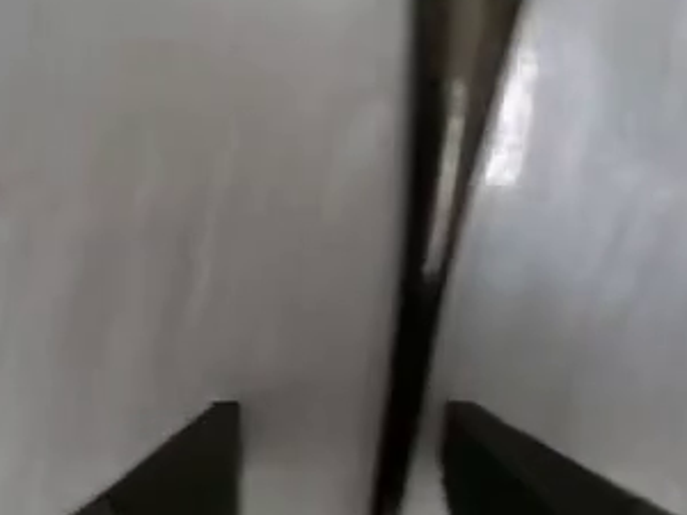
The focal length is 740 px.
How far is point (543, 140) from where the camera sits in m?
0.094

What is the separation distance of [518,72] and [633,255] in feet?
0.091

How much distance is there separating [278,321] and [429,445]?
0.028m

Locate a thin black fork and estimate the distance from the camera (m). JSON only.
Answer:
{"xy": [415, 330], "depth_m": 0.095}

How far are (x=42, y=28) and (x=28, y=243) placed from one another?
2.6 centimetres

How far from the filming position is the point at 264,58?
87 millimetres

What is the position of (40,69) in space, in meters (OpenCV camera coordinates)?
(-0.036, -0.022, 0.086)

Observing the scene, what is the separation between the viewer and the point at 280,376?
3.70 inches

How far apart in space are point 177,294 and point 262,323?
11 millimetres

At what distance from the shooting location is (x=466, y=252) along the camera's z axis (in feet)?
0.309

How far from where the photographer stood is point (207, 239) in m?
0.091

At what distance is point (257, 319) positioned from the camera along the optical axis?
93 millimetres

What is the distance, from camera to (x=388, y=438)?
0.099 m

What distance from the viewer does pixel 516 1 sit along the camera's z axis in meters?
0.092

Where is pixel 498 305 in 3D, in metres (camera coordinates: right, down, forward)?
(0.020, 0.006, 0.097)
